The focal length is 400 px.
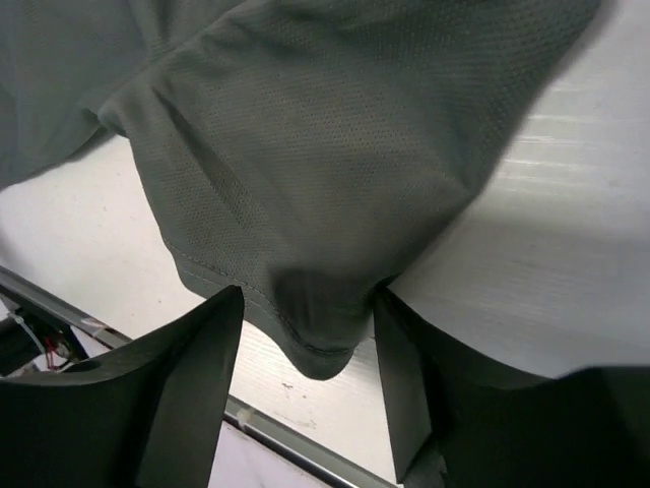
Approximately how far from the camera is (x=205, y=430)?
10.3cm

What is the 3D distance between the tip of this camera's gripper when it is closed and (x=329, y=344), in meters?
0.02

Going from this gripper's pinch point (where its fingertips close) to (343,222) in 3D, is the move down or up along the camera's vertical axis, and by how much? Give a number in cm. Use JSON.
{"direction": "up", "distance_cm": 2.5}

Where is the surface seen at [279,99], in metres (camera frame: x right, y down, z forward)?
(-0.014, -0.045, 0.118)

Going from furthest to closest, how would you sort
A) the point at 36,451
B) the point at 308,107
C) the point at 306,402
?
the point at 306,402
the point at 308,107
the point at 36,451

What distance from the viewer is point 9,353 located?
1.520ft

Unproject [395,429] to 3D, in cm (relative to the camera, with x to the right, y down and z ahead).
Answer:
(1.9, 4.9, 10.8)

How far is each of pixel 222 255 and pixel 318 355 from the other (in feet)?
0.18

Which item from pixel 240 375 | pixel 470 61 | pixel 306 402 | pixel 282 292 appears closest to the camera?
pixel 470 61

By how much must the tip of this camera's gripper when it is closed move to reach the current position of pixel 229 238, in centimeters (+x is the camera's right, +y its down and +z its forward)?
(-3.1, -2.1, 0.5)

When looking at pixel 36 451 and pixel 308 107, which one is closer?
pixel 36 451

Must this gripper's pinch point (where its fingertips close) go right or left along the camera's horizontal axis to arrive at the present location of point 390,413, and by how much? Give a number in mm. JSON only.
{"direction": "right", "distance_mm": 26}

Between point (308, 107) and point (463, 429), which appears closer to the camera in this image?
point (463, 429)

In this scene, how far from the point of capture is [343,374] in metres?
0.19

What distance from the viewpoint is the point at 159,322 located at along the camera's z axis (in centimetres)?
29.0

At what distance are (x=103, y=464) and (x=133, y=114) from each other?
0.12 m

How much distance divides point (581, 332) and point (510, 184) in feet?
0.16

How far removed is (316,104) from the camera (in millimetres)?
113

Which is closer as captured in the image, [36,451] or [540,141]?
[36,451]

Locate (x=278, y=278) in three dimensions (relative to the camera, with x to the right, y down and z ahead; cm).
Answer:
(-1.7, 1.0, 15.0)

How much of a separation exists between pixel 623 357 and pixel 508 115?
0.07 meters

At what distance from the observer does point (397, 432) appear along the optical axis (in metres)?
0.11

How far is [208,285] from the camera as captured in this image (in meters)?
0.17

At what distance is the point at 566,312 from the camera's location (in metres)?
0.11

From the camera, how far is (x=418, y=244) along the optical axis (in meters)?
0.12

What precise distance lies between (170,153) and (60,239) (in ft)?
0.78

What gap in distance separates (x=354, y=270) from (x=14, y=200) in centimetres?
34.9
